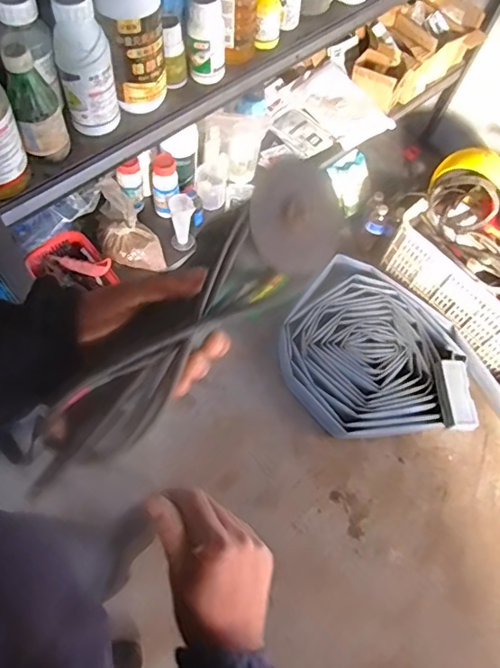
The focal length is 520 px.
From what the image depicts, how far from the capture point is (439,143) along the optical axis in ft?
5.69

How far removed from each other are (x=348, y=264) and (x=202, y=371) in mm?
1452

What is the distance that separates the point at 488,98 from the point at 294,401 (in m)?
1.10

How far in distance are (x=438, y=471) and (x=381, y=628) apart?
17.64 inches

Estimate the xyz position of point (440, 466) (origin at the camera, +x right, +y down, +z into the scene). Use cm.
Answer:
(56.3, 38.4, 163.2)

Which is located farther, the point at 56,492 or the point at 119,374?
the point at 56,492

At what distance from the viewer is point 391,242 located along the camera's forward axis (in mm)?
1739

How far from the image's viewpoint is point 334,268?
5.821 ft

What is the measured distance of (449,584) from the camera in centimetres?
152.9

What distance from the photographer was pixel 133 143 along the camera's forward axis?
758 millimetres

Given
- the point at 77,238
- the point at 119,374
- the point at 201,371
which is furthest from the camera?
the point at 77,238

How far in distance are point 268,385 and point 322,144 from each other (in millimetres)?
743

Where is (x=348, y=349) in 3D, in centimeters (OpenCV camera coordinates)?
(30.8, 4.1, 168.7)

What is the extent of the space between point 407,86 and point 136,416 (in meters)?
1.32

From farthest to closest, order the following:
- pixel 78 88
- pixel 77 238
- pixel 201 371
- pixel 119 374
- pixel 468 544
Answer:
1. pixel 468 544
2. pixel 77 238
3. pixel 78 88
4. pixel 201 371
5. pixel 119 374

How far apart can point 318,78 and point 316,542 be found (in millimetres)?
1269

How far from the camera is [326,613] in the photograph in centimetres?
144.3

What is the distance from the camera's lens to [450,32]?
136.8cm

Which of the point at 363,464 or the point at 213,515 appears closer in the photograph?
the point at 213,515

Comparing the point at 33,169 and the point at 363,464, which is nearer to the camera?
the point at 33,169

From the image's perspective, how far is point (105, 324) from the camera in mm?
393

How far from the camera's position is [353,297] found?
1.74 m

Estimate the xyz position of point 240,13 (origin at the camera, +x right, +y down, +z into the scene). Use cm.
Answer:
(-1.4, -49.4, 75.2)
